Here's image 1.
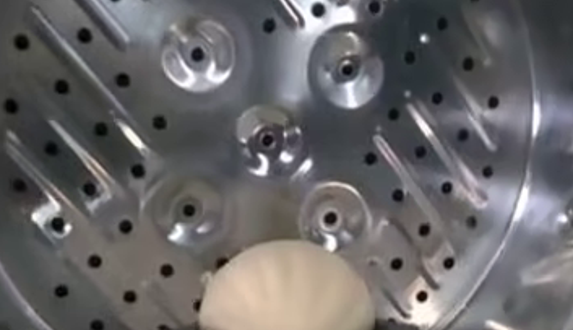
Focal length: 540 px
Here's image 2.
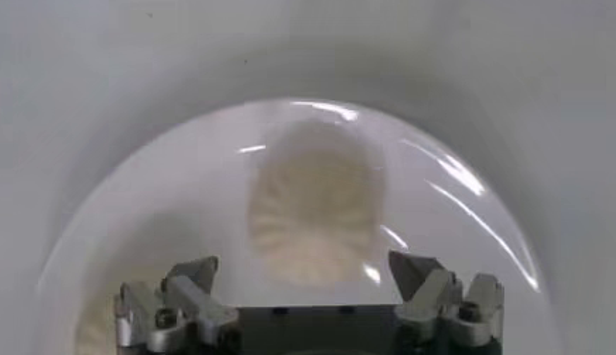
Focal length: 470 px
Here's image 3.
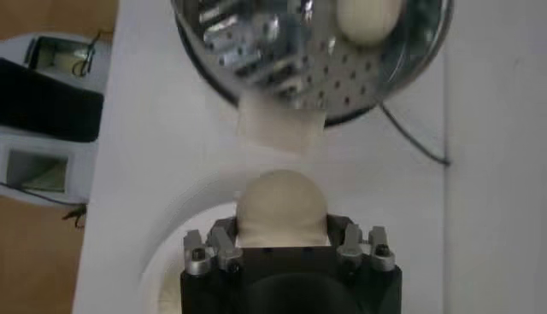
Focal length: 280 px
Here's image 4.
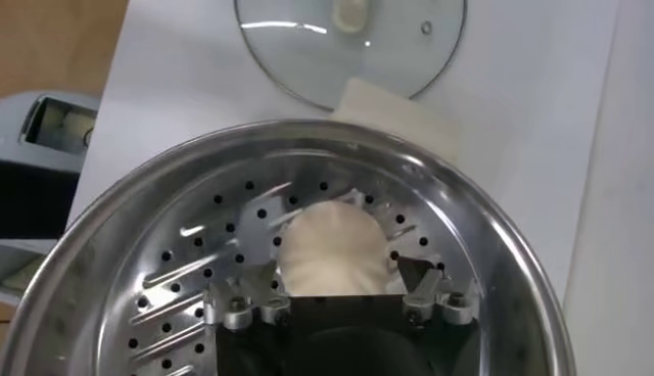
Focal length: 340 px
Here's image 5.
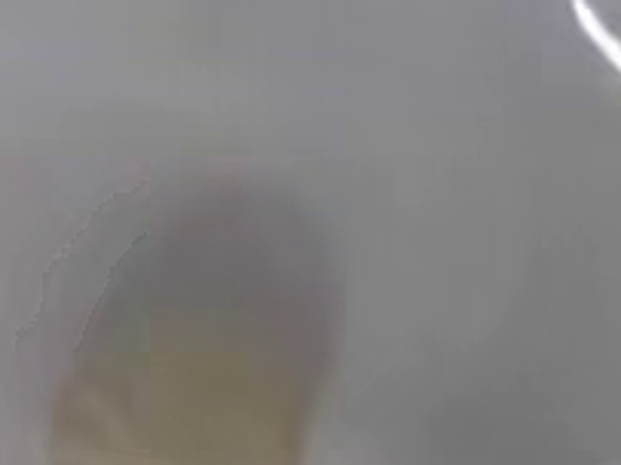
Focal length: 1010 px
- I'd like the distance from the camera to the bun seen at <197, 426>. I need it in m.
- 0.319 m.
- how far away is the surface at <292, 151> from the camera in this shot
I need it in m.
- 0.336 m.
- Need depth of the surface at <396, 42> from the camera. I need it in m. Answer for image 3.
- 0.347 m.
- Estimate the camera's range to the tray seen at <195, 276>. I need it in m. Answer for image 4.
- 0.240 m.
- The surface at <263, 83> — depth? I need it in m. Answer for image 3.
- 0.329 m.
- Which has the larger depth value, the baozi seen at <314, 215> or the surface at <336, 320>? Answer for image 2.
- The baozi seen at <314, 215>.
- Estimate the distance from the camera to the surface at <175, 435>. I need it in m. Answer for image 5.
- 0.317 m.
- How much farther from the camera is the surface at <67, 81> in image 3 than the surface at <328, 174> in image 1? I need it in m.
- 0.673 m.
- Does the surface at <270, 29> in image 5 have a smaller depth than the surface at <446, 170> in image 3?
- Yes.
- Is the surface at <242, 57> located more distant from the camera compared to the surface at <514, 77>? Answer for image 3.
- No.
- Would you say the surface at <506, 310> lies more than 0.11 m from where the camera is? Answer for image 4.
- Yes.
